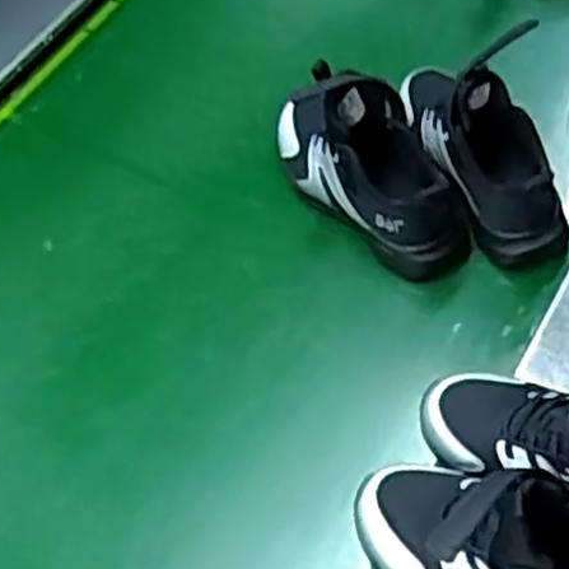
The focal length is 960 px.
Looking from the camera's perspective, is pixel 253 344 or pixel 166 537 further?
pixel 253 344

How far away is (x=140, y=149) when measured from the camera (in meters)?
0.900

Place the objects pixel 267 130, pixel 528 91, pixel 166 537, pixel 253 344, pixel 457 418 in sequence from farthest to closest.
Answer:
1. pixel 528 91
2. pixel 267 130
3. pixel 253 344
4. pixel 166 537
5. pixel 457 418

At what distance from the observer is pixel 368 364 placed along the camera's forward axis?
0.733 meters

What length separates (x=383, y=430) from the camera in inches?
27.87

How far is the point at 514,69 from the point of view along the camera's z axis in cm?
102.2

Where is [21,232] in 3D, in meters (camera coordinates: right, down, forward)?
(-0.223, -0.045, 0.854)

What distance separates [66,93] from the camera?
0.941 meters

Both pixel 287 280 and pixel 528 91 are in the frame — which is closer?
pixel 287 280

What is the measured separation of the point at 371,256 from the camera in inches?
30.90

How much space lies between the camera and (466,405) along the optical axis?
62.3cm

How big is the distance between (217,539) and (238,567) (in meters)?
0.026

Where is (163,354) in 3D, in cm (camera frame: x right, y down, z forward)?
(-9.3, 5.5, 76.9)

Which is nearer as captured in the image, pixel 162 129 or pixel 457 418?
pixel 457 418

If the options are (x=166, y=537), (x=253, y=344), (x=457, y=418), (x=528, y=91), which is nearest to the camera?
(x=457, y=418)

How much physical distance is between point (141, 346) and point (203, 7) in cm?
39.4

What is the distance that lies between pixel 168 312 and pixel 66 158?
7.98 inches

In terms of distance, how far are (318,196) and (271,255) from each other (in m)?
0.067

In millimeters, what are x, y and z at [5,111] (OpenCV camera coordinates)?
(-260, -164, 943)

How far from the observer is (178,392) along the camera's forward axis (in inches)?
29.50

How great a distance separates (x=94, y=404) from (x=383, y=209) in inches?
10.51

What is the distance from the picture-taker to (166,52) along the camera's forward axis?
0.954 m

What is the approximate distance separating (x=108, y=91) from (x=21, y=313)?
24.8 centimetres
